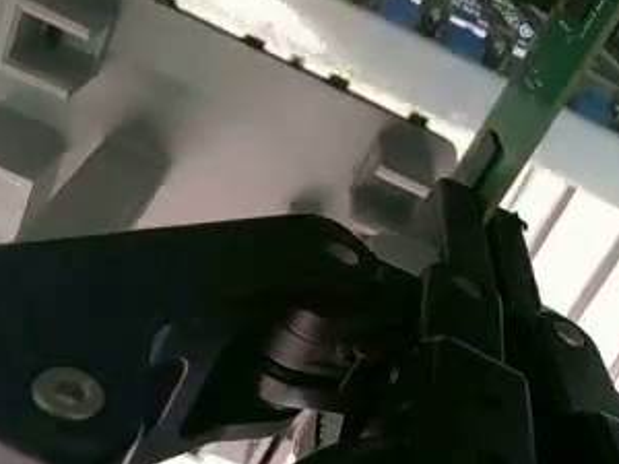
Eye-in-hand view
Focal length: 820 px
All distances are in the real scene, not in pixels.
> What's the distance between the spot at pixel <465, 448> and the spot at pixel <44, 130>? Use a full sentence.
The spot at pixel <465, 448> and the spot at pixel <44, 130> sit about 33.3 centimetres from each other.
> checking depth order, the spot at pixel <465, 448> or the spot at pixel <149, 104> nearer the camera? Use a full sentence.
For the spot at pixel <465, 448> versus the spot at pixel <149, 104>, closer to the camera is the spot at pixel <465, 448>.
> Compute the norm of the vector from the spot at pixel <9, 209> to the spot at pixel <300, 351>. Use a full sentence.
Taking depth into account, the spot at pixel <9, 209> and the spot at pixel <300, 351> are 31.6 centimetres apart.
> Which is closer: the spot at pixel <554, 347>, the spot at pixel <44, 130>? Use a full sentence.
Comparing the spot at pixel <554, 347> with the spot at pixel <44, 130>, the nearer to the camera is the spot at pixel <554, 347>.
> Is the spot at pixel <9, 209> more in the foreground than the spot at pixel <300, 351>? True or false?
False
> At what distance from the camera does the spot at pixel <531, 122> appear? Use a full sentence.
The depth of the spot at pixel <531, 122> is 15.8 centimetres.
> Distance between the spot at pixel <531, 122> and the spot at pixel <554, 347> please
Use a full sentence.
The spot at pixel <531, 122> and the spot at pixel <554, 347> are 5.3 centimetres apart.
